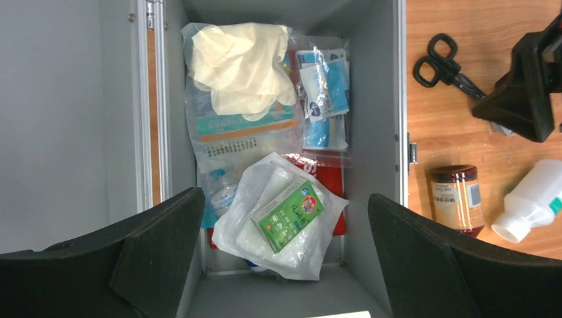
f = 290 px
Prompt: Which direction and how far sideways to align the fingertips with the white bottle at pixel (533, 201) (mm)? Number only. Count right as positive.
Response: 263

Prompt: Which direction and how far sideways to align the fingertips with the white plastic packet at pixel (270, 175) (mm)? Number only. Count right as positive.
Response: -15

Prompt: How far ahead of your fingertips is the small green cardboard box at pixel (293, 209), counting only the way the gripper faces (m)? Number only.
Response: 0.039

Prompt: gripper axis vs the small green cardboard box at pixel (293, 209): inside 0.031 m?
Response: no

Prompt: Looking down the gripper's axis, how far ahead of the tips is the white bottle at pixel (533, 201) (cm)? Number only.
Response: 8.4

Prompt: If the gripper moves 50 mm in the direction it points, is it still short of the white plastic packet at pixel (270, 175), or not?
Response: yes

